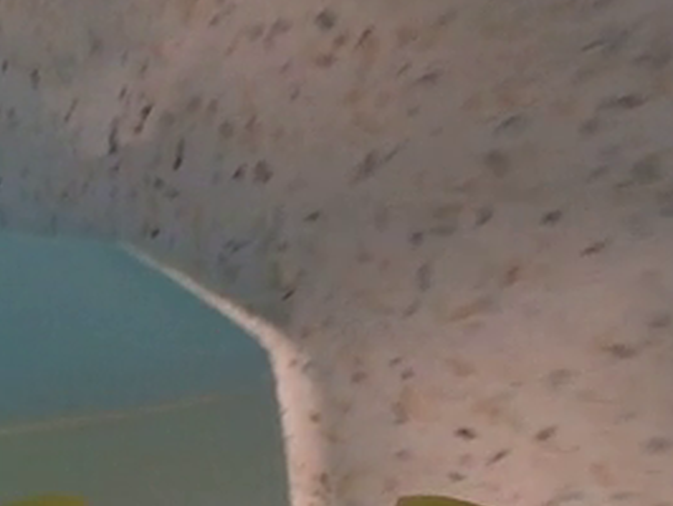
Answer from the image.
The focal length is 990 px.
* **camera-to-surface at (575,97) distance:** 0.122 meters
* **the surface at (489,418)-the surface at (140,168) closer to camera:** The surface at (489,418)
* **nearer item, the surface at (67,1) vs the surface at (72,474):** The surface at (72,474)
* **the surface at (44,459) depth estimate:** 0.108 meters
